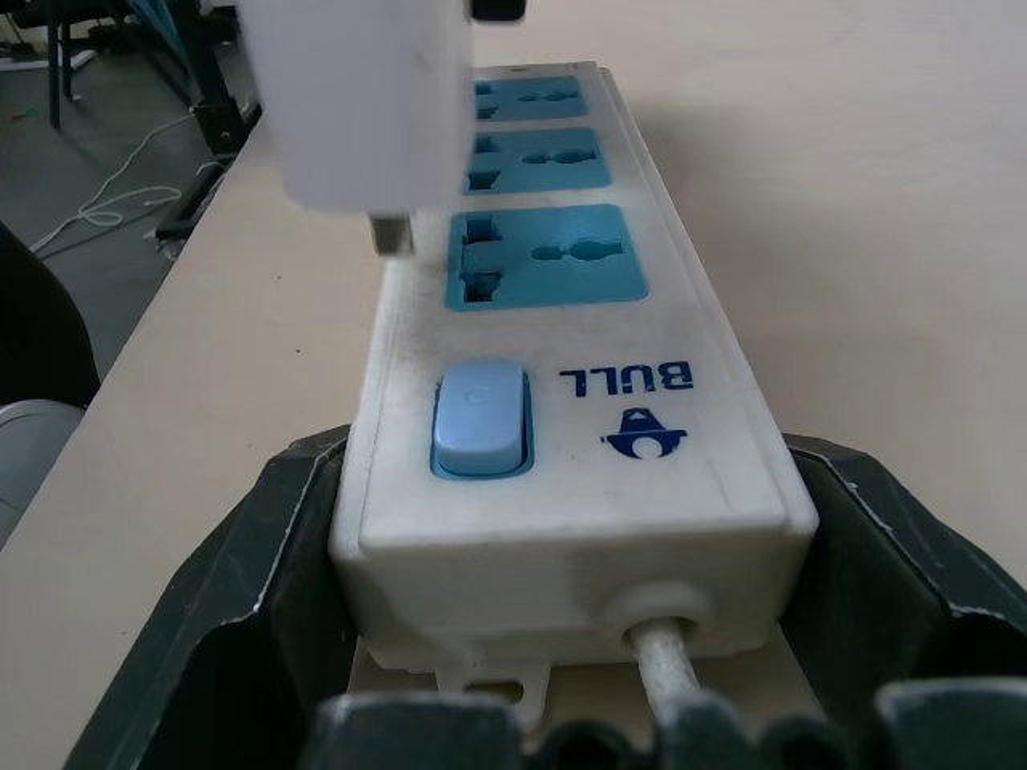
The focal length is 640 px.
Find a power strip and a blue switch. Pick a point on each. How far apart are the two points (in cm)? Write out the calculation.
Power strip: at (568, 474), depth ~ 7.3 cm
Blue switch: at (478, 441), depth ~ 7.3 cm
Difference in the image plane ~ 1.1 cm
Depth difference = 7.3 - 7.3 = 0.0 cm
Distance = sqrt(difference in the image plane**2 + depth difference**2) = sqrt(1.1**2 + 0.0**2) = 1.1 cm
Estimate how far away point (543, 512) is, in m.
0.069
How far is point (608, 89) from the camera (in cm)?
16.8
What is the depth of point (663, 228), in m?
0.113
